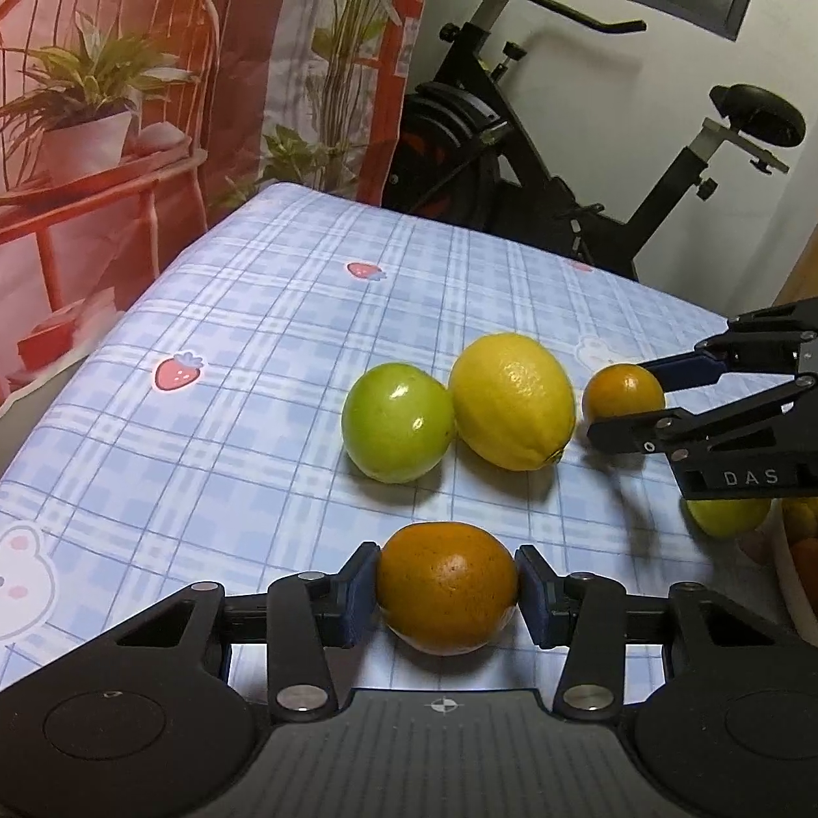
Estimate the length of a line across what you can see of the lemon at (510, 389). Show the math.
True size ≈ 5.6 cm
Endpoints: (498, 333), (528, 470)
Size in pixels = √((528 − 498)² + (470 − 333)²) = 140 px
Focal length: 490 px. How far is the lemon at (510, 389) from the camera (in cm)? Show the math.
Depth = focal length × true size ÷ size in pixels = 490 × 5.6 ÷ 140 = 19.6 cm
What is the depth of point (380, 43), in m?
0.667
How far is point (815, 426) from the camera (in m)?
0.114
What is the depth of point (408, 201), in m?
1.048
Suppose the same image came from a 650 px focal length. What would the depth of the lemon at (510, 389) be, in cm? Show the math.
Depth = focal length × true size ÷ size in pixels = 650 × 5.6 ÷ 140 = 26.0 cm
